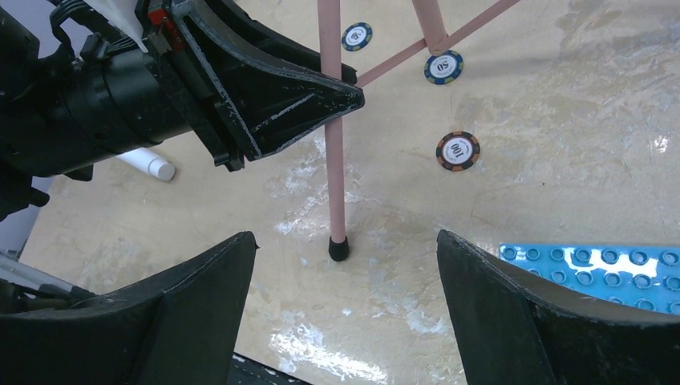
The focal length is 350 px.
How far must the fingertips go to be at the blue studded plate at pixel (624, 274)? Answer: 212 millimetres
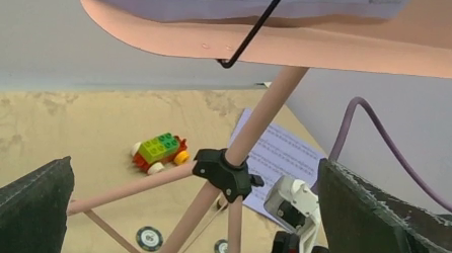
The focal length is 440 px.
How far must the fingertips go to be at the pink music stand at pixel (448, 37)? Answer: 290 millimetres
